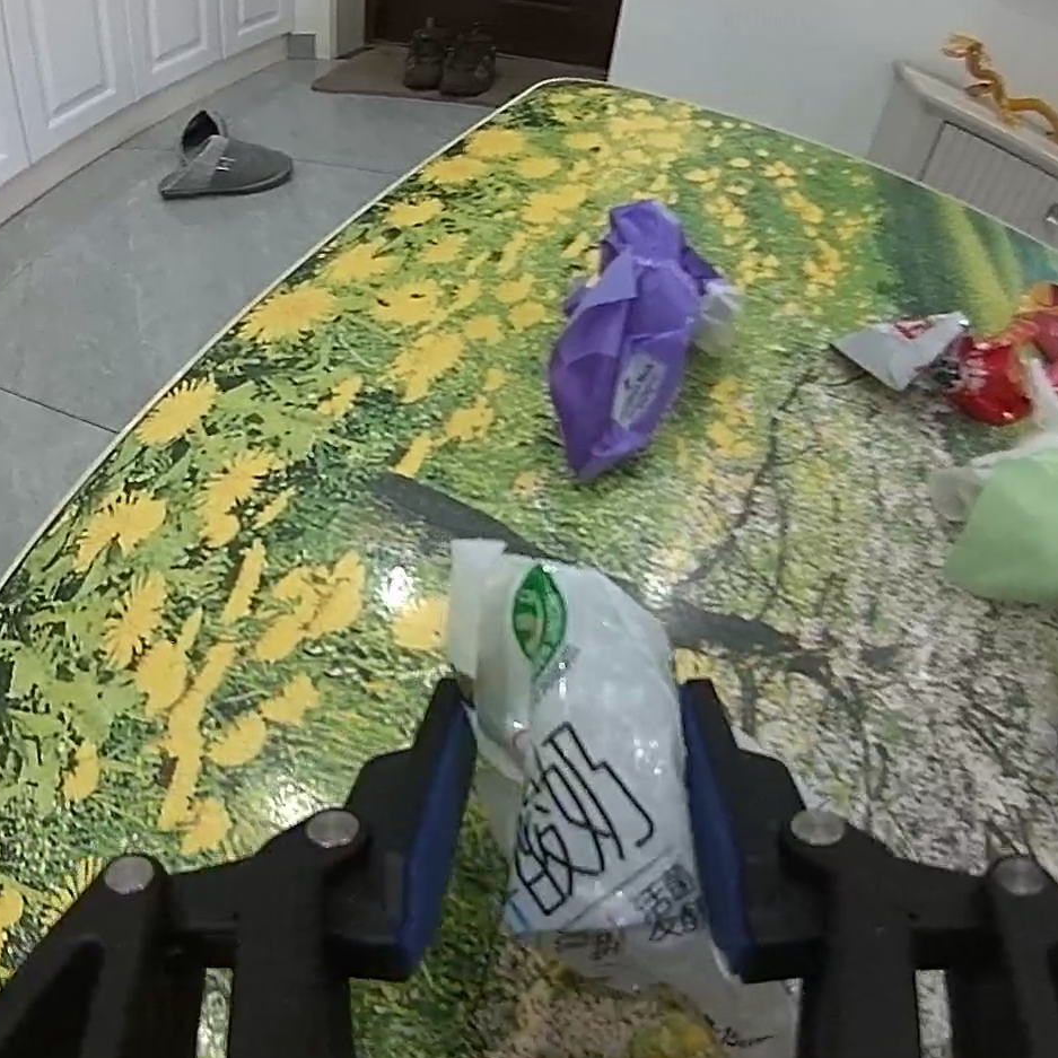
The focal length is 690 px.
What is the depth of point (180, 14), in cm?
122.6
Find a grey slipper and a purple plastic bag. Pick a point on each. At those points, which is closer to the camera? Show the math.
Grey slipper: pixel (219, 165), depth ≈ 110.1 cm
Purple plastic bag: pixel (620, 353), depth ≈ 18.0 cm
Depths: 18.0 < 110.1
Closer: purple plastic bag
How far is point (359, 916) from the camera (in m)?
0.066
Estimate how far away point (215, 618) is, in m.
0.148
